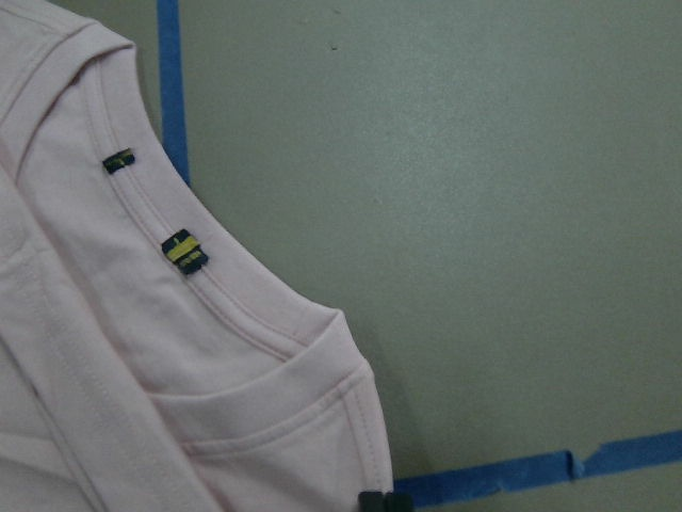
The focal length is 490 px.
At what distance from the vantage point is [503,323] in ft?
0.611

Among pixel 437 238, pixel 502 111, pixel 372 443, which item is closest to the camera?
pixel 372 443

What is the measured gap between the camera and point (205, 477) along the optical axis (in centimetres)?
16.9

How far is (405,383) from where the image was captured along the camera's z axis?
17.8cm

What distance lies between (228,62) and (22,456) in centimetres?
17.6

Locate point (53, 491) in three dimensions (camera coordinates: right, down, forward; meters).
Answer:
(-0.097, 0.080, 0.165)

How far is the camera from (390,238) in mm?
197

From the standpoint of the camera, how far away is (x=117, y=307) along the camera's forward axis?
0.609 feet

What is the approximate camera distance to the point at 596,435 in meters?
0.173

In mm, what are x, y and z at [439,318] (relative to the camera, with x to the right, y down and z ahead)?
(37, 24, 187)

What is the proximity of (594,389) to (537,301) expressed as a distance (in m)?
0.037

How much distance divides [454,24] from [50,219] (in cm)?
19.9

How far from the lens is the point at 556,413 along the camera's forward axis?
175 mm

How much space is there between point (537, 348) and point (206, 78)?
180 millimetres

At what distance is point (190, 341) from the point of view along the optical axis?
0.596ft

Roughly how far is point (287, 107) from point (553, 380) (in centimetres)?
15.5

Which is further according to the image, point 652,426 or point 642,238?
point 642,238

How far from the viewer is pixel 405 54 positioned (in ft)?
0.746

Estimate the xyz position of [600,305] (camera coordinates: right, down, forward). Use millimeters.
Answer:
(99, 20, 189)

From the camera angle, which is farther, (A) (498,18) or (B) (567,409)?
(A) (498,18)

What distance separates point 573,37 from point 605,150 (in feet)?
0.201

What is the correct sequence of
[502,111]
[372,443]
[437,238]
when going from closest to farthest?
[372,443], [437,238], [502,111]

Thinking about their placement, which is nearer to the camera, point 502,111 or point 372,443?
point 372,443
